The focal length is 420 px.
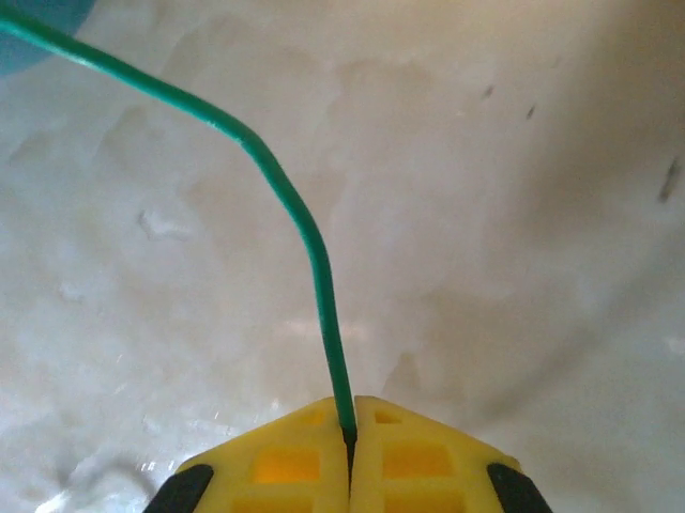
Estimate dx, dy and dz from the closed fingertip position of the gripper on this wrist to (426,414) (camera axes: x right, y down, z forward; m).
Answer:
(0.020, 0.002, 0.009)

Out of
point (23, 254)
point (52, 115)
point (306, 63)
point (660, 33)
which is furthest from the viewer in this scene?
point (23, 254)

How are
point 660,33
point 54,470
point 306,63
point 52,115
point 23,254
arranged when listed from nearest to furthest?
point 660,33, point 306,63, point 52,115, point 23,254, point 54,470

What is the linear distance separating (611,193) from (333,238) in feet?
0.179

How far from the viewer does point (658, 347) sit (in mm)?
78

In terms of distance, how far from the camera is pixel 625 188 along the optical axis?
72 millimetres

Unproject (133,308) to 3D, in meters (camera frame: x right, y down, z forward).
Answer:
(-0.065, 0.015, 0.130)

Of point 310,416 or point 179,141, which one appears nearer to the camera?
point 310,416

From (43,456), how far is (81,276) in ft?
0.363

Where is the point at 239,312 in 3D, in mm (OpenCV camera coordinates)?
(-28, 14, 114)

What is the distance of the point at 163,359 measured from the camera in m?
0.133

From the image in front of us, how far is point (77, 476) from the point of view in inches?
7.13

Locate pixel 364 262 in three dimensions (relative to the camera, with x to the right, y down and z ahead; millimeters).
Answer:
(5, 0, 95)

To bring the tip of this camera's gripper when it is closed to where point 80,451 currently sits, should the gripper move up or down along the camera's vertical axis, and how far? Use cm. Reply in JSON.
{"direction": "down", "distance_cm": 4.4}

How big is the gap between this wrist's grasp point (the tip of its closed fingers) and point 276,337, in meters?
0.030

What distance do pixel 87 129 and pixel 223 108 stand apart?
0.045 meters

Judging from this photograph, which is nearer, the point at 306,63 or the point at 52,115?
the point at 306,63

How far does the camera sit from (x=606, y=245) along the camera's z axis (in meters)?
0.076

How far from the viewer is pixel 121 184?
0.374 feet

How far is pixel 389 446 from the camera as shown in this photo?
70mm

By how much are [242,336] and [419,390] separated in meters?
0.050

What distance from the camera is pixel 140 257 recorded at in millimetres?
121

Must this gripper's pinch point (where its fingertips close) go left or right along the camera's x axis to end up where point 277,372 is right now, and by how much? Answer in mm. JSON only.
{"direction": "left", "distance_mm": 19}

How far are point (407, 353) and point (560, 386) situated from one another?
0.108ft

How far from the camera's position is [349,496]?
0.190ft

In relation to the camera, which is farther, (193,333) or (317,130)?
(193,333)
